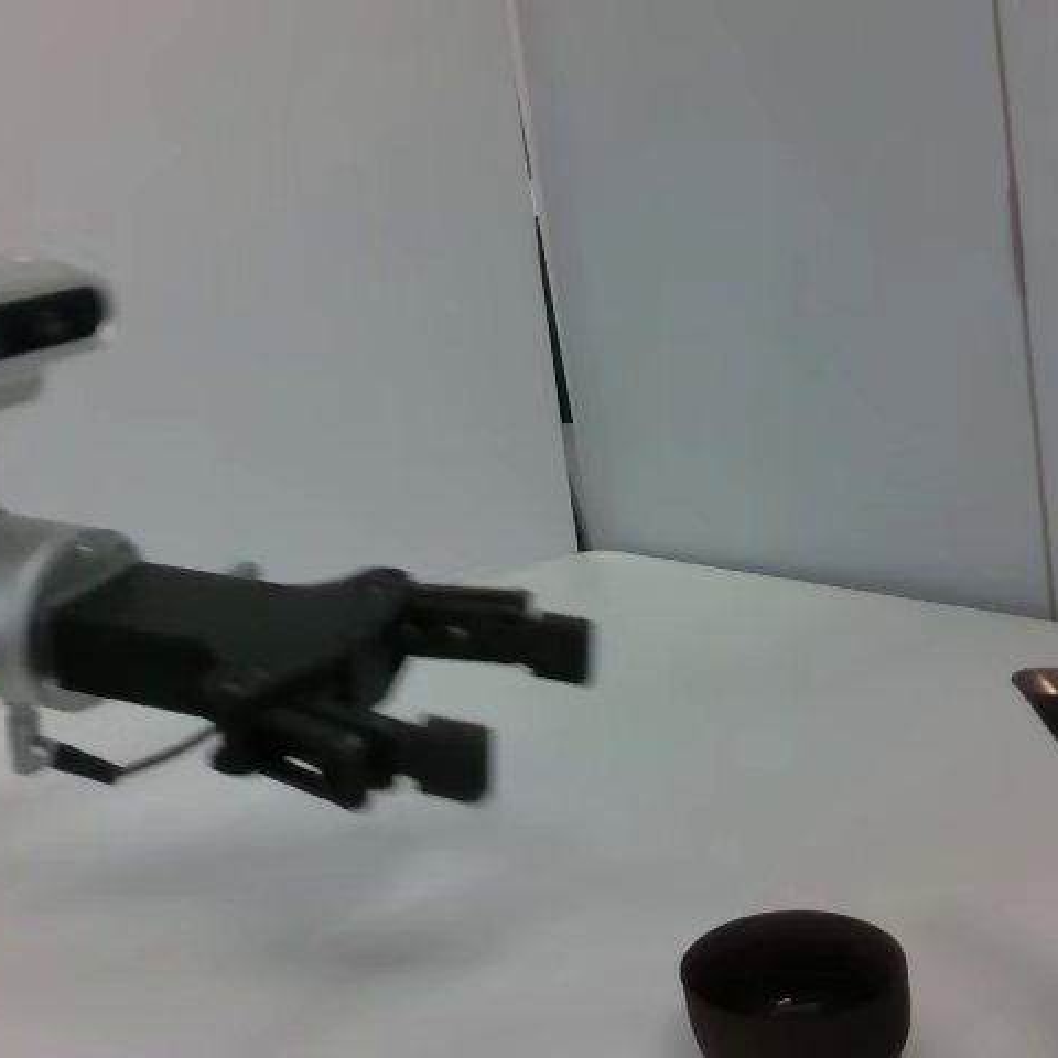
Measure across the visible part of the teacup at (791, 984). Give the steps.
True span ≈ 5.0 cm
Opposite edges: (682, 984), (909, 984)
Span in pixels = 909 - 682 = 227 px
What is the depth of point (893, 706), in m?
0.575
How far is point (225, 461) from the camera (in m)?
0.886
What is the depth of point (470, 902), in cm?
45.1
